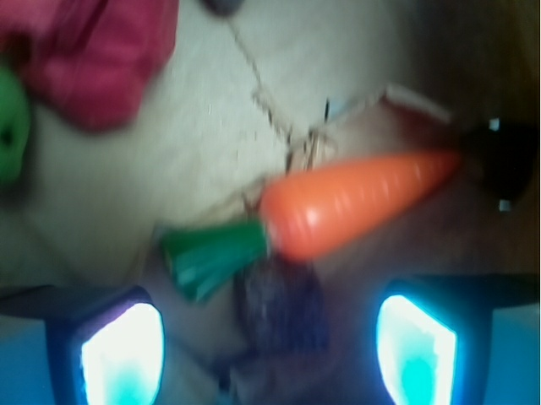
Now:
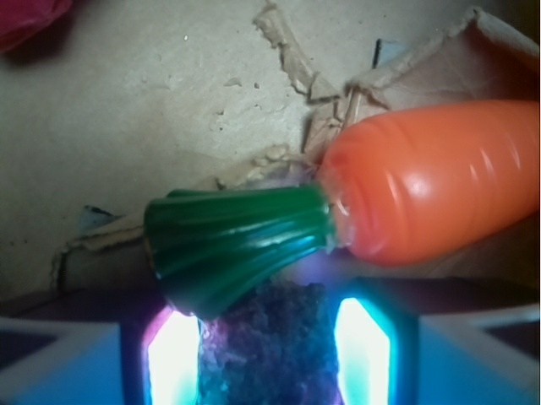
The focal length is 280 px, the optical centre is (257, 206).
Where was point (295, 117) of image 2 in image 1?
[281, 152]
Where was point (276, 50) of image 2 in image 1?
[266, 113]
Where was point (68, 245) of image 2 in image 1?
[145, 249]
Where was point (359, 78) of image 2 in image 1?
[318, 125]
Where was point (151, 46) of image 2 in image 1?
[189, 117]
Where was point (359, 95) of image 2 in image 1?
[319, 136]
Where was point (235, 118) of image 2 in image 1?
[244, 158]
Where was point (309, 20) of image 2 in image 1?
[285, 90]
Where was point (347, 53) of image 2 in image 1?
[310, 109]
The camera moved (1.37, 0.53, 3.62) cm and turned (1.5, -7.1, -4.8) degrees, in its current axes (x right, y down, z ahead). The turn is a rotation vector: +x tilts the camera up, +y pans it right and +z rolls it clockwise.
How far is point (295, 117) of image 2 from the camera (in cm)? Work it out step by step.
Match in image 1: (281, 152)
Lens distortion: small
Corrected for the turn = (281, 152) rotated by (-1.5, 7.1, 4.8) degrees = (321, 162)
Disparity in y = 162 − 117 = 45 px
Pixels from centre = 162 − 206 = -44 px
Depth = (focal length × move down − pixels from centre × move ahead) ÷ disparity = (280 × 0.53 − (-44) × 3.62) ÷ 45 = (148.4 − (-159.28)) ÷ 45 = 307.68 ÷ 45 = 6.8 cm
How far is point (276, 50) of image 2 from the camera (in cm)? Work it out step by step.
Match in image 1: (266, 113)
Lens distortion: small
Corrected for the turn = (266, 113) rotated by (-1.5, 7.1, 4.8) degrees = (308, 122)
Disparity in y = 122 − 50 = 72 px
Pixels from centre = 122 − 206 = -84 px
Depth = (focal length × move down − pixels from centre × move ahead) ÷ disparity = (280 × 0.53 − (-84) × 3.62) ÷ 72 = (148.4 − (-304.08)) ÷ 72 = 452.48 ÷ 72 = 6.3 cm
